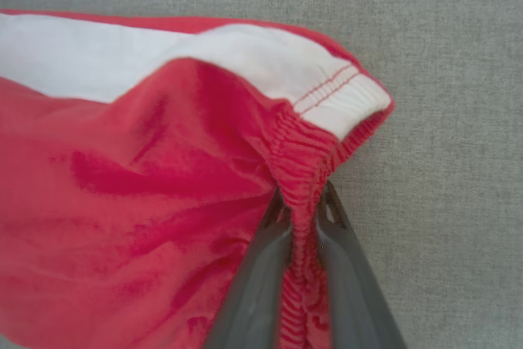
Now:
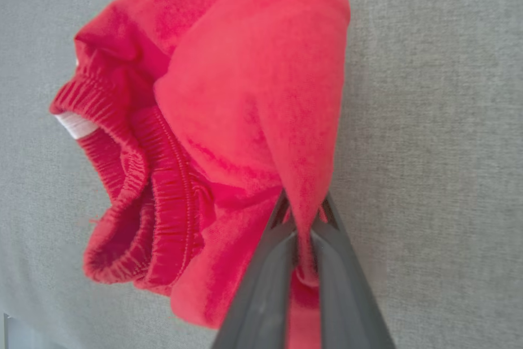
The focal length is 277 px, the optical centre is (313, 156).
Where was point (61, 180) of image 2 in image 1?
out of view
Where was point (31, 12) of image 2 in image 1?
out of view
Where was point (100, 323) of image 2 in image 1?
out of view
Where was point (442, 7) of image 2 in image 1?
out of view
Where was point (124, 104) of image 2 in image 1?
out of view
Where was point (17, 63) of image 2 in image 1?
out of view
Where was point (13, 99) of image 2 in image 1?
out of view
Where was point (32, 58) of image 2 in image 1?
out of view
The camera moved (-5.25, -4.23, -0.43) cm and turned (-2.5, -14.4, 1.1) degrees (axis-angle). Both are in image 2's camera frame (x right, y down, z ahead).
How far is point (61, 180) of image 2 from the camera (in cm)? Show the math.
Match in image 1: out of view, so can't triangulate
Estimated depth ~ 21.2 cm
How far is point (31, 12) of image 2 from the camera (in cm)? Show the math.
Match in image 1: out of view, so can't triangulate
Estimated depth ~ 24.2 cm
